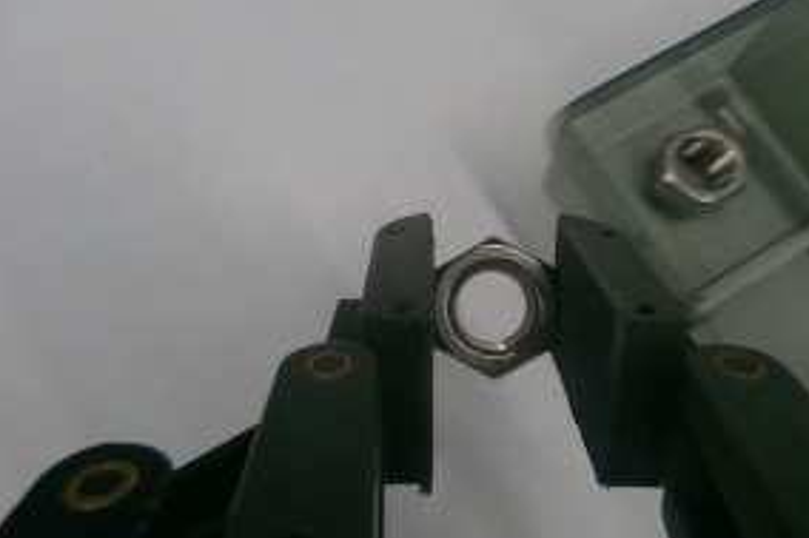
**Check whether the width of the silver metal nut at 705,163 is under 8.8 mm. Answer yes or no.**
No

